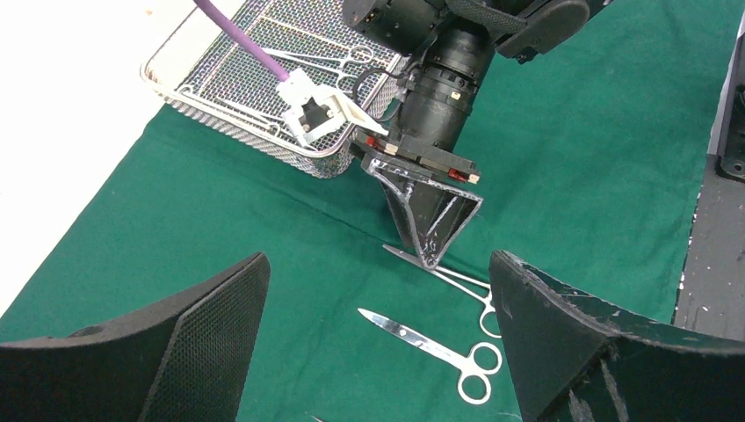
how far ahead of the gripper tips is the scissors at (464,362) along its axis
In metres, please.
Close to 0.034 m.

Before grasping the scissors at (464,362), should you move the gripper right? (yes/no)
Yes

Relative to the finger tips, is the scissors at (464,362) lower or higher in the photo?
In the photo, the scissors at (464,362) appears lower than the finger tips.

